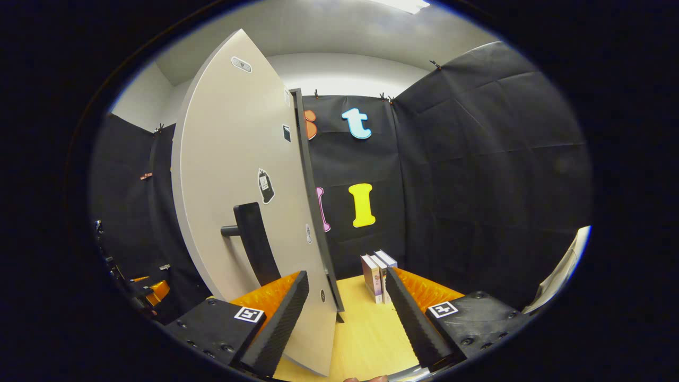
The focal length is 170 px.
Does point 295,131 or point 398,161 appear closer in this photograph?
point 295,131

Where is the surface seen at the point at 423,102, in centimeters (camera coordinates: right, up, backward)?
(49.1, 62.1, -77.6)

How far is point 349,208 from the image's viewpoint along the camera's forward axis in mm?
1049

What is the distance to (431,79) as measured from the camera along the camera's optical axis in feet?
2.099

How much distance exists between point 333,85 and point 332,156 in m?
0.693

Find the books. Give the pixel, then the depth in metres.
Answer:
[375,277], 0.586 metres

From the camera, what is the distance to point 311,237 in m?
0.391

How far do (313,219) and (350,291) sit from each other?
1.872 feet

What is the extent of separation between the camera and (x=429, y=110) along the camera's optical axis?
75.5 centimetres

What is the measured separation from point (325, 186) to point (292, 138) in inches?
25.50

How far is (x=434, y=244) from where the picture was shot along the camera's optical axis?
0.885 metres

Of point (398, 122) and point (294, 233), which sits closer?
point (294, 233)

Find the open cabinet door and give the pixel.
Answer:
(238, 175)

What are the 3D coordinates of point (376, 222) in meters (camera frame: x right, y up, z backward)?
(0.239, -0.202, -1.091)

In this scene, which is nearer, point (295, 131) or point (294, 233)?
point (294, 233)

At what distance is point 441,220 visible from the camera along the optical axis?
32.77 inches

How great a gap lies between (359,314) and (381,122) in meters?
1.306

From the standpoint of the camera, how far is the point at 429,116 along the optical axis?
77.1 centimetres

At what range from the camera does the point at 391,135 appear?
111.7 centimetres
